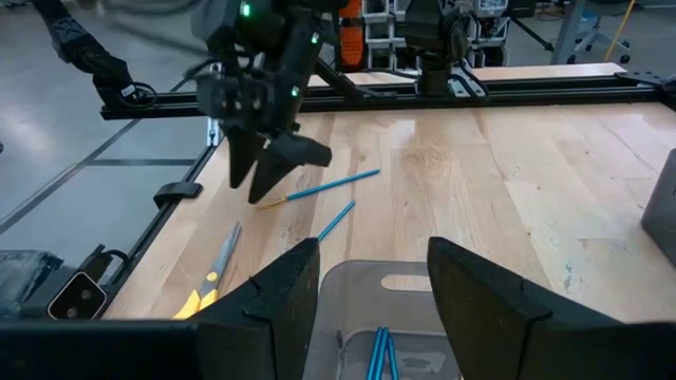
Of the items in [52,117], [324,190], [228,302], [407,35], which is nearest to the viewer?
[228,302]

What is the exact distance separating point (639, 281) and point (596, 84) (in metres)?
0.43

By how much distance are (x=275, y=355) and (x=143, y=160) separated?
7.977 feet

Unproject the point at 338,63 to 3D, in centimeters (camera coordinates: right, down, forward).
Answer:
(-0.9, -97.1, 256.6)

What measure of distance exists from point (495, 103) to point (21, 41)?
6.58m

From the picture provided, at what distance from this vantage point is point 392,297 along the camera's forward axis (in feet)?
0.86

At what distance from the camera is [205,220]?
1.370 ft

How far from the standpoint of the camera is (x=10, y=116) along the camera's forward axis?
9.388 ft

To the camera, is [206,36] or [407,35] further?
[407,35]

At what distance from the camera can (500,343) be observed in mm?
67

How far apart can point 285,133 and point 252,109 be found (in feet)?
0.14

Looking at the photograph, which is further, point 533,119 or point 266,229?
point 533,119

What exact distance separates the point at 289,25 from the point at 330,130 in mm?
249

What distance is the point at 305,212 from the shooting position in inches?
16.29

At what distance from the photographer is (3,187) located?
203.0cm

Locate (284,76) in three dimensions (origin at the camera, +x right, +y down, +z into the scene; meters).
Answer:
(-0.055, -0.116, 0.340)

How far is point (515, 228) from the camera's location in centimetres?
36.7

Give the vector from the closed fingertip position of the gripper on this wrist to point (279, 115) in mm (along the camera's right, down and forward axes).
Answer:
(-73, -98, 242)

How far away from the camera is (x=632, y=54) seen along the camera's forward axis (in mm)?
2888

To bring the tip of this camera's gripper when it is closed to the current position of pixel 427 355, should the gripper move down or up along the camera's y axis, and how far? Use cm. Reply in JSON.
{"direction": "down", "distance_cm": 11.1}

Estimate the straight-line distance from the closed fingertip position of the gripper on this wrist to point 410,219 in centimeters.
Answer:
29.2

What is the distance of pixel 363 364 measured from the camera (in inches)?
10.55

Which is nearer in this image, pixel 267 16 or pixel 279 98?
pixel 267 16

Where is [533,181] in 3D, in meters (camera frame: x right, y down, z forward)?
(0.244, -0.014, 0.426)

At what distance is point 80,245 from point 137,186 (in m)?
0.45

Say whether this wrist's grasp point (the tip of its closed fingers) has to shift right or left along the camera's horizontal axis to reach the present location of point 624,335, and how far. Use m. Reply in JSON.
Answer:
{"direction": "right", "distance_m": 0.024}

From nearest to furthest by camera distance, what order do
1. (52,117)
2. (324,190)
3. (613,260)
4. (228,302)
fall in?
(228,302), (613,260), (324,190), (52,117)
